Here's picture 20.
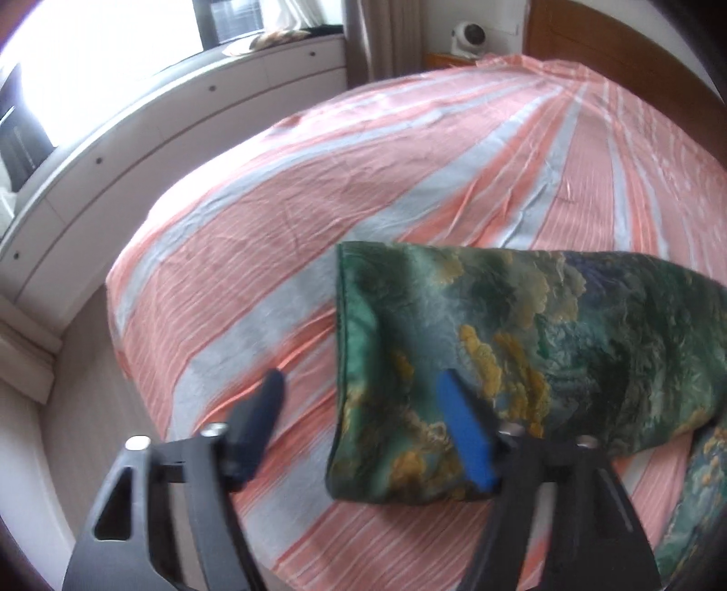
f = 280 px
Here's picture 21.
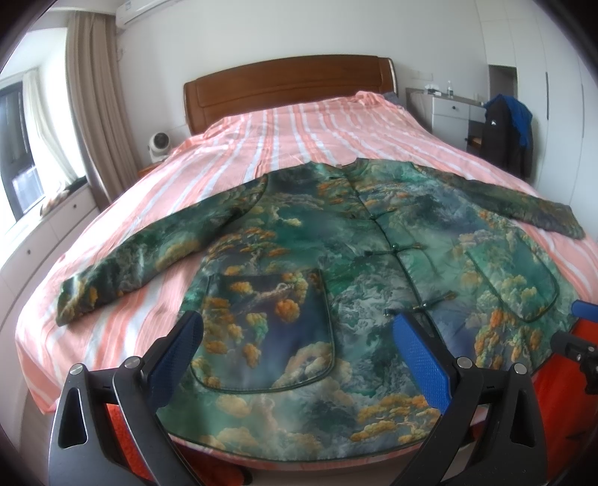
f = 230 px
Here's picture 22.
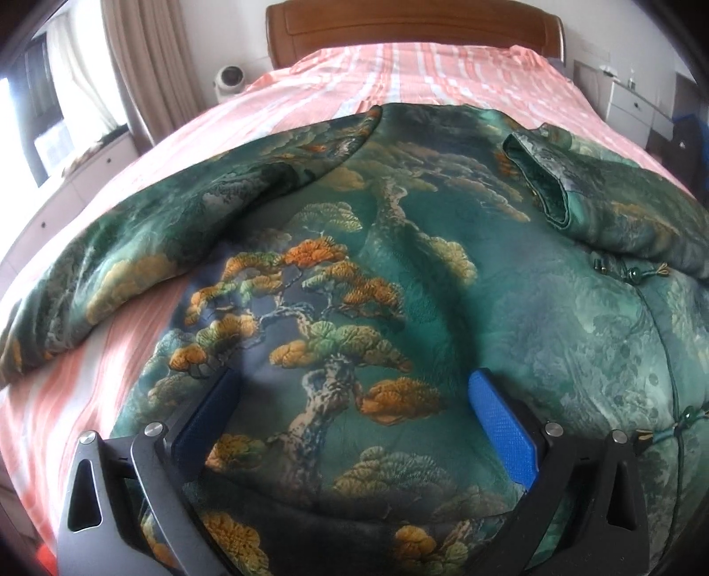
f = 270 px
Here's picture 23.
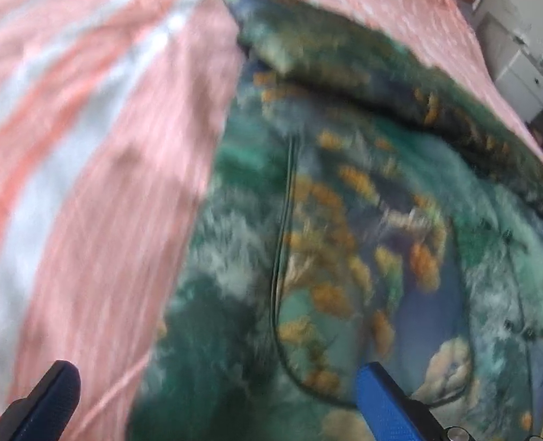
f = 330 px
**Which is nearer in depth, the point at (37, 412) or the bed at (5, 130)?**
the point at (37, 412)

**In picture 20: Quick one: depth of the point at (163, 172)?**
97.1 centimetres

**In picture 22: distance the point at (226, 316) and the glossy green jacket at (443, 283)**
9.2 centimetres

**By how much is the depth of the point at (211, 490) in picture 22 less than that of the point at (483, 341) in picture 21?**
9.3 centimetres

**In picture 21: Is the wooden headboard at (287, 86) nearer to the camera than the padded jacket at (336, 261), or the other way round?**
the padded jacket

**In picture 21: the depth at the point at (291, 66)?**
145.1 centimetres

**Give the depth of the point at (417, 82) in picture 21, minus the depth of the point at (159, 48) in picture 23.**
131.4 centimetres

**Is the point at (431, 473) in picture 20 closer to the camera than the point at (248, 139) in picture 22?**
yes

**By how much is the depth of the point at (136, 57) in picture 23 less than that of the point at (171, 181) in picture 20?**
81.8 centimetres

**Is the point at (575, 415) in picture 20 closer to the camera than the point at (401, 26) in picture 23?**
yes

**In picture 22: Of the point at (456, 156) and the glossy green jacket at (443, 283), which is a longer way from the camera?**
the point at (456, 156)

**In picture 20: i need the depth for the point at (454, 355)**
11.3 centimetres

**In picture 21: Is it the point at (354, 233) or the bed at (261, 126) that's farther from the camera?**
the bed at (261, 126)

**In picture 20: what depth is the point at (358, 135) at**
26.6 centimetres

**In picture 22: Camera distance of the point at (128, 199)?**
19.9 centimetres

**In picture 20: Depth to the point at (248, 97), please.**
104.0 centimetres

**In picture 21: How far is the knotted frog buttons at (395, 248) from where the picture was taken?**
28.4 centimetres

